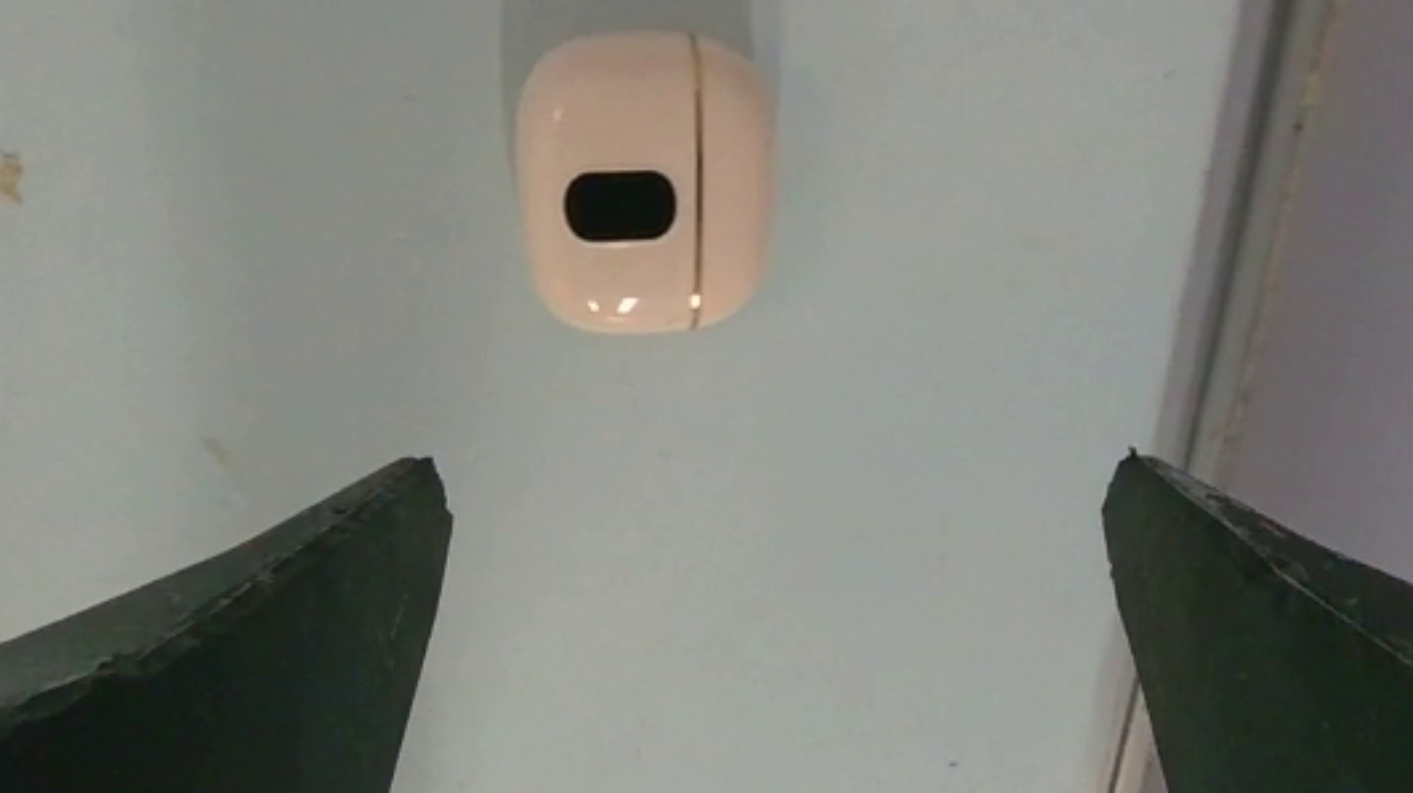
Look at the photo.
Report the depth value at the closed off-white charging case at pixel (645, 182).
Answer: The closed off-white charging case at pixel (645, 182) sits about 193 millimeters away.
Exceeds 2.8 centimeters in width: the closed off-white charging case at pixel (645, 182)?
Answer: yes
